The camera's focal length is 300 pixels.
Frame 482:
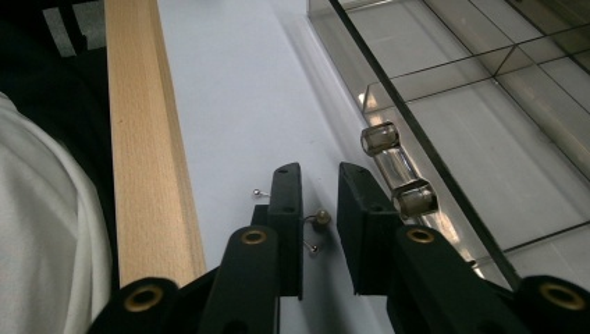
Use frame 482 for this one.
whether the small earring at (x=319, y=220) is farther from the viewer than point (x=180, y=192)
no
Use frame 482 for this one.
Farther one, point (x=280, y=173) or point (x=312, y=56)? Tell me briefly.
point (x=312, y=56)
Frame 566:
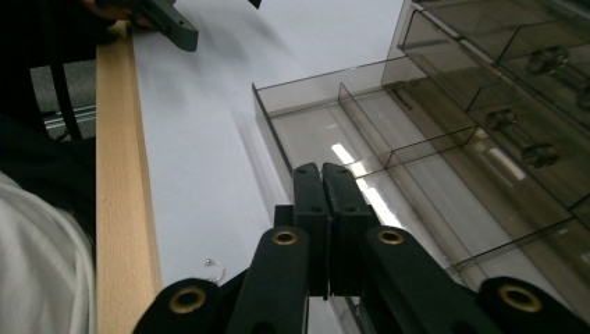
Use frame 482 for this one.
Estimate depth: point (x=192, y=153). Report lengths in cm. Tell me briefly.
I'd say 13 cm.
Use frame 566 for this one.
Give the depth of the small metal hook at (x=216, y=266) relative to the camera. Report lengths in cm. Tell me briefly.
Maybe 16 cm.
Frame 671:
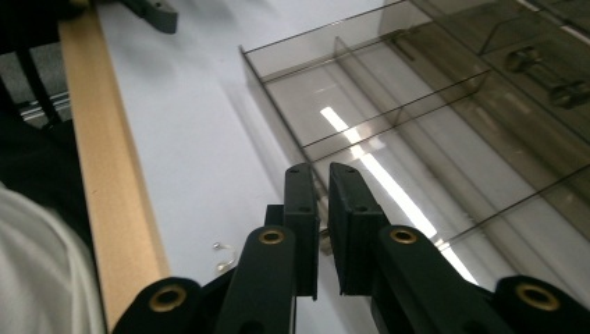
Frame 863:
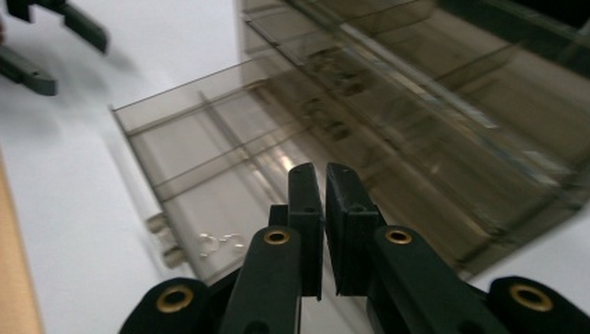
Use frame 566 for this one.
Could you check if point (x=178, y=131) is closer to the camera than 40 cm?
yes
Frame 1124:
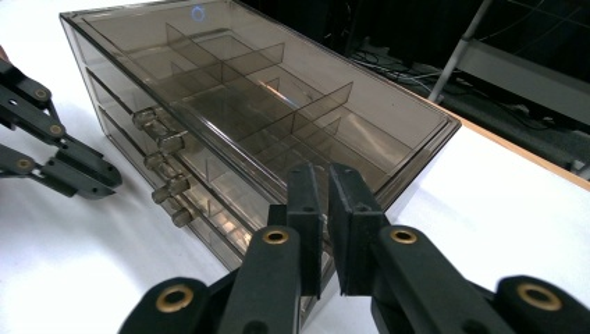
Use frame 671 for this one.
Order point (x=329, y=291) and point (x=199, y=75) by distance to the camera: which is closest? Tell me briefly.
point (x=329, y=291)
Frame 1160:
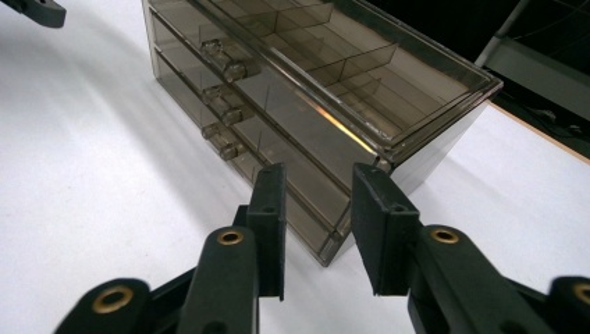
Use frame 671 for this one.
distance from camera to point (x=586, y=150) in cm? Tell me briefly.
Approximately 15 cm.
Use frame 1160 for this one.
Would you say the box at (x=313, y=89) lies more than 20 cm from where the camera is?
no
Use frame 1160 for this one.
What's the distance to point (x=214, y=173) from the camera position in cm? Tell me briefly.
Around 23 cm.
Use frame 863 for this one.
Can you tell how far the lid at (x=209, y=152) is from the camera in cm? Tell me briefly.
The camera is 23 cm from the lid at (x=209, y=152).
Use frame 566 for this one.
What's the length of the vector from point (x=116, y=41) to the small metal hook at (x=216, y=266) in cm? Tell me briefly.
Straight line: 29 cm.
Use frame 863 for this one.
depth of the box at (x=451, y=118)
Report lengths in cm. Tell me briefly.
12 cm from the camera.
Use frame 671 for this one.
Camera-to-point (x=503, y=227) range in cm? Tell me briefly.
Roughly 15 cm from the viewpoint.
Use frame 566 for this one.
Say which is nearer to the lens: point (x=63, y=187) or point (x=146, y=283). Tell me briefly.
The nearer one is point (x=146, y=283).
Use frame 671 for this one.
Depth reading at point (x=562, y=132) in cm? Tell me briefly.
The depth is 16 cm.
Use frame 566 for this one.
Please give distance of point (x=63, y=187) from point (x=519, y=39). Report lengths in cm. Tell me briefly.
About 30 cm apart.
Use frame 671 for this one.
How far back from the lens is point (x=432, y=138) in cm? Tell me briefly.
It's roughly 18 cm from the lens.
